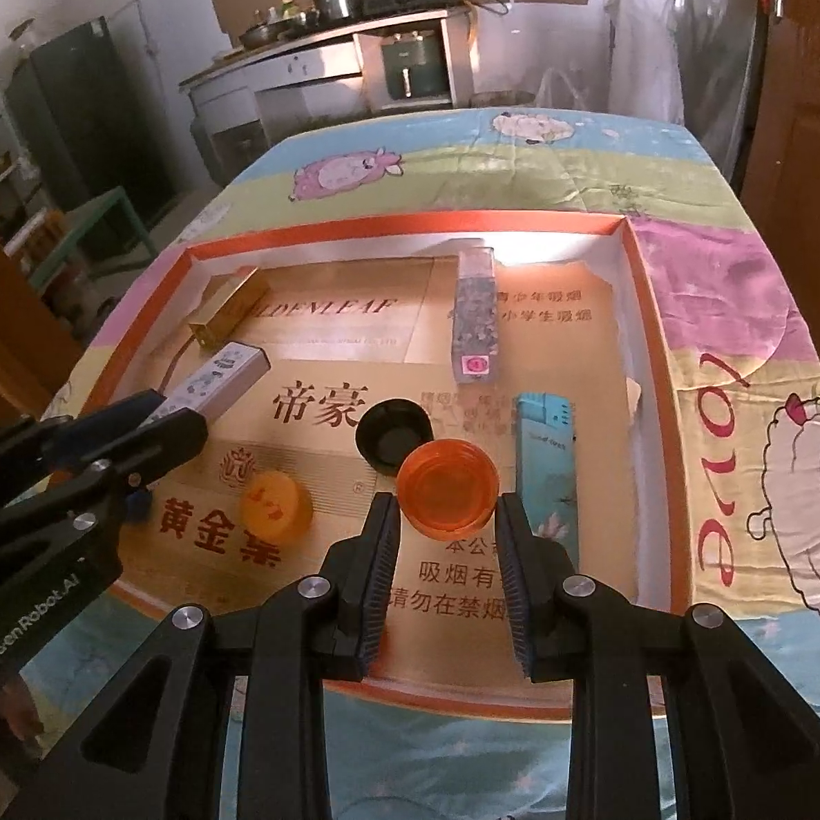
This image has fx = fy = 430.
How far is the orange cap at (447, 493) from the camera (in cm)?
13.1
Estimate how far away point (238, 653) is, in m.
0.062
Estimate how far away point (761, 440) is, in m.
0.157
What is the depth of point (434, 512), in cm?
12.3
